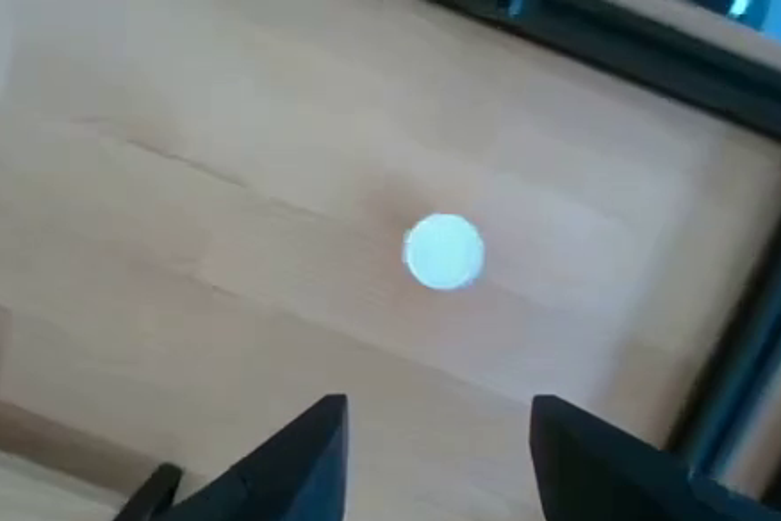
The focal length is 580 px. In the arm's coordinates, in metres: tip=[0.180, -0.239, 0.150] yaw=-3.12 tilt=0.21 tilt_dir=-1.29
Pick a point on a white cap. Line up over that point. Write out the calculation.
White cap: at (444, 248)
Where the gripper would land: (422, 304)
Error right in the picture ≈ 0.007 m
Error up in the picture ≈ 0.028 m
Picture right, in the arm's axes = (cos(yaw), sin(yaw)) = (cos(-3.12), sin(-3.12)) = (-1.000, -0.022)
Picture up, in the arm's axes = (-sin(yaw), cos(yaw)) = (0.022, -1.000)
Move = error right * picture right + error up * picture up = 0.007 * (-1.000, -0.022) + 0.028 * (0.022, -1.000) = (-0.006, -0.028) m
Goal = tip + move = (0.180, -0.239) + (-0.006, -0.028) = (0.174, -0.267) m
Length of the move = sqrt((-0.006)^2 + (-0.028)^2) = 0.029 m
Lined up already (within 0.02 m)? 0.029 >= 0.02, so no
